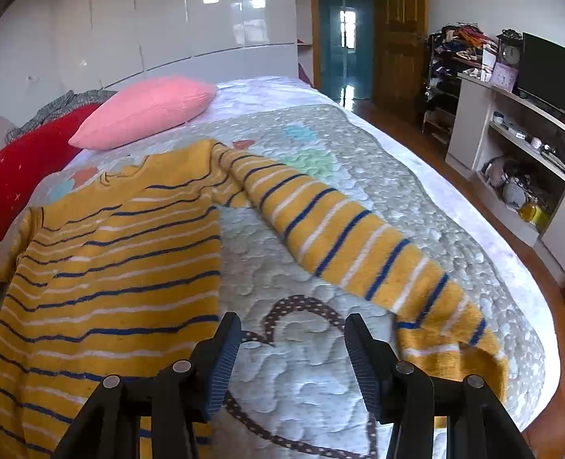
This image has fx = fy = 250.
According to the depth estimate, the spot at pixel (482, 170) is 46.5 inches from the camera.
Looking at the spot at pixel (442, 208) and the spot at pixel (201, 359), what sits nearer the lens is the spot at pixel (201, 359).
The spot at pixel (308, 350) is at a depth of 6.1 inches.
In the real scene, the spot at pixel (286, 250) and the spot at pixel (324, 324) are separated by 3.2 inches, point to point.
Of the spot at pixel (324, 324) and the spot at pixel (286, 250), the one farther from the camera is the spot at pixel (286, 250).
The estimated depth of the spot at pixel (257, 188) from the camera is 10.0 inches.
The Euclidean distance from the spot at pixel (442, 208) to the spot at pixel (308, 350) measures 9.3 inches.
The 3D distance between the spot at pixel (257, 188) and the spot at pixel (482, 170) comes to 63.8 inches.
